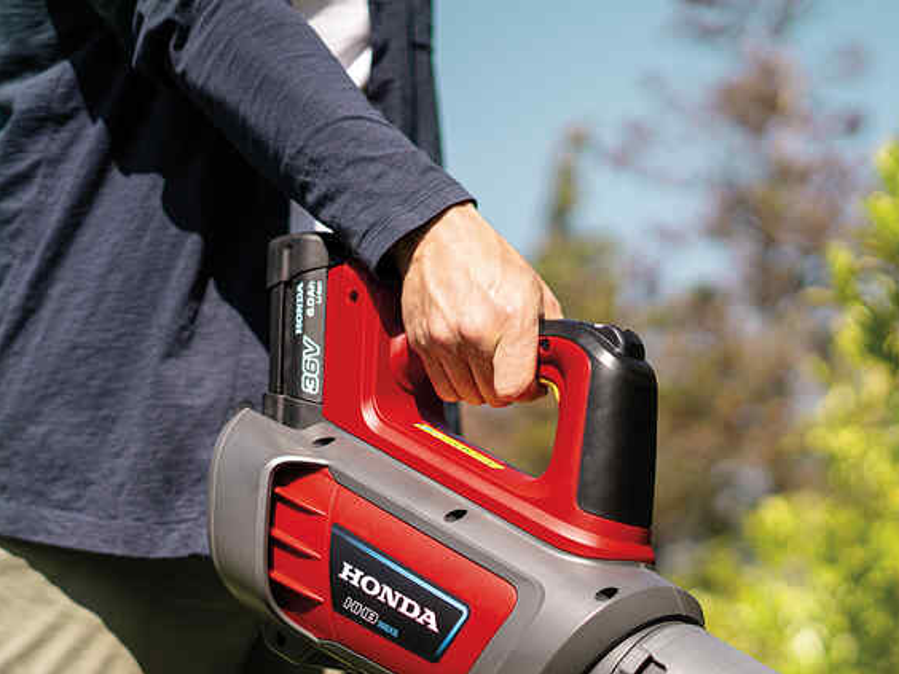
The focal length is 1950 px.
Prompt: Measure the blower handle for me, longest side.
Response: 26 centimetres

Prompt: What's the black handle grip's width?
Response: 4 centimetres

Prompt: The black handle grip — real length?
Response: 12 centimetres

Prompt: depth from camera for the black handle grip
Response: 116 centimetres

